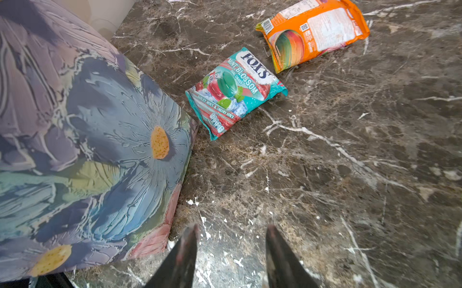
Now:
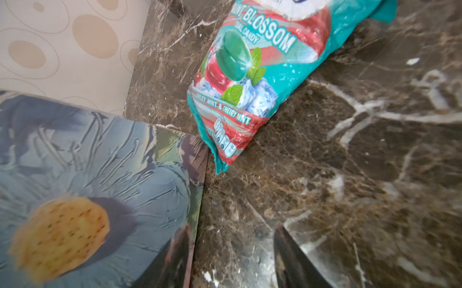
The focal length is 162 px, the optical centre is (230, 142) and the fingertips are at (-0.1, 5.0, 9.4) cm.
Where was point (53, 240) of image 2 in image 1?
[158, 142]
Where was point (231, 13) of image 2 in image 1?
[228, 63]
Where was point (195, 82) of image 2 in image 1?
[197, 89]
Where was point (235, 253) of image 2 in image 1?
[212, 184]
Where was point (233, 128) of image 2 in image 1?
[224, 118]
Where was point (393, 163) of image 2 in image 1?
[280, 141]
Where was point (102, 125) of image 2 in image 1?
[165, 98]
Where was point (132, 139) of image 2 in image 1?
[173, 110]
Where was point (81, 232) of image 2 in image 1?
[163, 144]
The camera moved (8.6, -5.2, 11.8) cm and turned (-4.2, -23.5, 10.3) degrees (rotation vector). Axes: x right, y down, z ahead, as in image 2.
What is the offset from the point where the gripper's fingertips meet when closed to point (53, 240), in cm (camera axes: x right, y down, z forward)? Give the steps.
In image 1: (158, 142)
Lens distortion: small
Corrected for the turn = (158, 142) rotated by (4.2, 23.5, -10.3) degrees = (228, 137)
Disparity in x = 228 - 53 = 175 px
Pixels from centre = 228 - 230 = -2 px
Depth = (focal length * move right - pixels from centre * move ahead) / disparity = (162 * 8.6 - (-2) * 11.8) / 175 = (1393.2 - (-23.6)) / 175 = 1416.8 / 175 = 8.1 cm
Right of the camera ≈ -8.9 cm
Down from the camera ≈ 4.6 cm
From the fingertips = (right, down, depth) - fingertips = (-8.9, 4.6, 8.1) - (-0.1, 5.0, 9.4) = (-8.8, -0.4, -1.3) cm
Is that point where the fingertips would close? no
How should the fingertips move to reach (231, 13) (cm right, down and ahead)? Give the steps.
In image 1: (228, 63)
Lens distortion: small
Corrected for the turn = (228, 63) rotated by (4.2, 23.5, -10.3) degrees = (281, 37)
Disparity in x = 281 - 231 = 50 px
Pixels from centre = 281 - 230 = 51 px
Depth = (focal length * move right - pixels from centre * move ahead) / disparity = (162 * 8.6 - 51 * 11.8) / 50 = (1393.2 - 601.8) / 50 = 791.4 / 50 = 15.8 cm
Right of the camera ≈ 0.1 cm
Down from the camera ≈ -11.8 cm
From the fingertips = (right, down, depth) - fingertips = (0.1, -11.8, 15.8) - (-0.1, 5.0, 9.4) = (0.2, -16.8, 6.4) cm
Is that point where the fingertips would close? no
